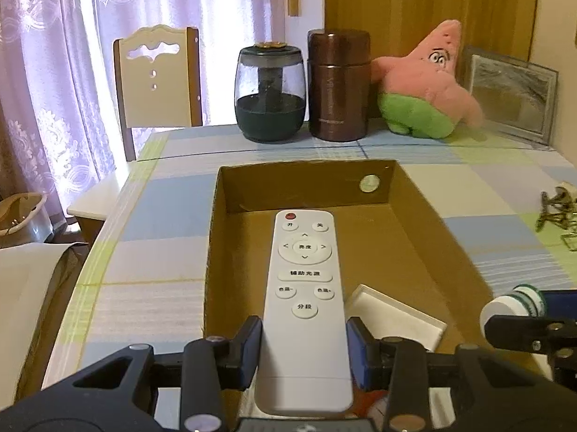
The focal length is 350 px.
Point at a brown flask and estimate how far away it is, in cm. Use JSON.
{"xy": [338, 84], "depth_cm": 53.7}
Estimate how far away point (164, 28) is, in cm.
97.4
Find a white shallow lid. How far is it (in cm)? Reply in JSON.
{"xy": [399, 316], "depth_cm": 29.9}
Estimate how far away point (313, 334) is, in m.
0.145
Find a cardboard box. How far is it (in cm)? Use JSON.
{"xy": [306, 176], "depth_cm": 40.3}
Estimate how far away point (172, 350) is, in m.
0.267
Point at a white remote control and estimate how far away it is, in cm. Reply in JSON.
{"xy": [305, 297], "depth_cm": 16.3}
